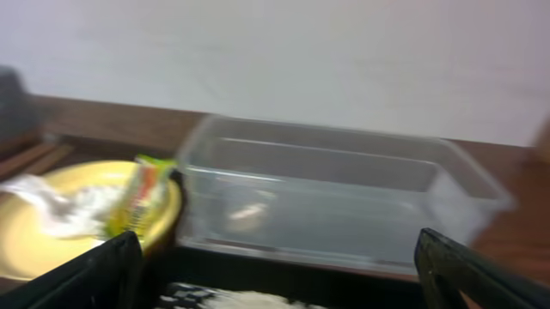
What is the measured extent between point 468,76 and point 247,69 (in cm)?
44.1

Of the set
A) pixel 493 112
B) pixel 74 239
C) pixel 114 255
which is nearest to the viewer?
pixel 114 255

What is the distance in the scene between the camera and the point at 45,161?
16.18 inches

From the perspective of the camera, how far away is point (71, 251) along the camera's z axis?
278 millimetres

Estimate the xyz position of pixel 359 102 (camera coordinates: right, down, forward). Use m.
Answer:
(0.184, -0.107, 0.588)

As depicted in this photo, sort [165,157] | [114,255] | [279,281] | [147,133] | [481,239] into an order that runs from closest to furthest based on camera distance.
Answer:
[114,255], [279,281], [481,239], [165,157], [147,133]

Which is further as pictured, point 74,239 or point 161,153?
point 161,153

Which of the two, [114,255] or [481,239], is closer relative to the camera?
[114,255]

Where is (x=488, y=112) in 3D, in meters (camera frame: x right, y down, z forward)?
(0.452, -0.085, 0.578)

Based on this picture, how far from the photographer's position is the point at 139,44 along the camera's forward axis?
1.849ft

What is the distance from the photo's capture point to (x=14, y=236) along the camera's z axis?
0.936 feet

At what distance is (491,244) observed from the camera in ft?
1.127

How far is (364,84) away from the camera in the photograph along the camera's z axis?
568mm

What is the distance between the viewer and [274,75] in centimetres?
57.5

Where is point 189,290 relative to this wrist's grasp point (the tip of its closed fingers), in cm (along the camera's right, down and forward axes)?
(-7.7, 9.2, 16.2)

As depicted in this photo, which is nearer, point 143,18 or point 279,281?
point 279,281

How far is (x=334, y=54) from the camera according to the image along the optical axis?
1.788 ft

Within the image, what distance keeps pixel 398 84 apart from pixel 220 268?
497mm

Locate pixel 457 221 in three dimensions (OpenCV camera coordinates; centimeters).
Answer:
(21.7, 8.0, 32.4)

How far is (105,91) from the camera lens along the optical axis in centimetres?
62.0

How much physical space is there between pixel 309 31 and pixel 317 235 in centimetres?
38.7

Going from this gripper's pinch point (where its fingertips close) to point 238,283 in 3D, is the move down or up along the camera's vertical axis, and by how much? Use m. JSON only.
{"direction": "down", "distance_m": 0.086}

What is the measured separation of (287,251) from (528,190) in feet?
1.451

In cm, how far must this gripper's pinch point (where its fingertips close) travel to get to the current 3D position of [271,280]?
17.9

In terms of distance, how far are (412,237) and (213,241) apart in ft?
0.783

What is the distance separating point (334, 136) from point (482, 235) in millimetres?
229

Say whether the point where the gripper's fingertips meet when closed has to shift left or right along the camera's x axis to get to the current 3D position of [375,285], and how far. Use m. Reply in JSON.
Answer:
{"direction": "right", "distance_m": 0.090}
